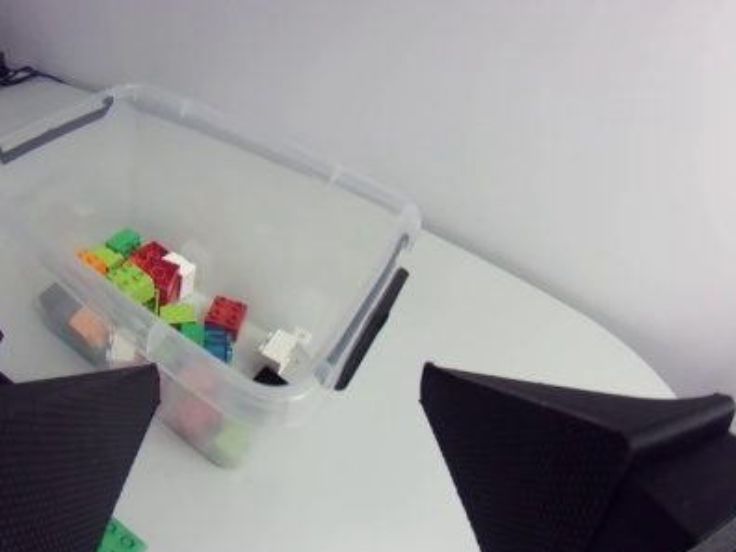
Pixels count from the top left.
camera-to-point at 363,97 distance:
52.9 cm
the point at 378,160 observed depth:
57.9 cm
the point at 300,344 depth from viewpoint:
38.0 cm
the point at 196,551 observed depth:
23.3 cm
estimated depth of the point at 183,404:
23.7 cm
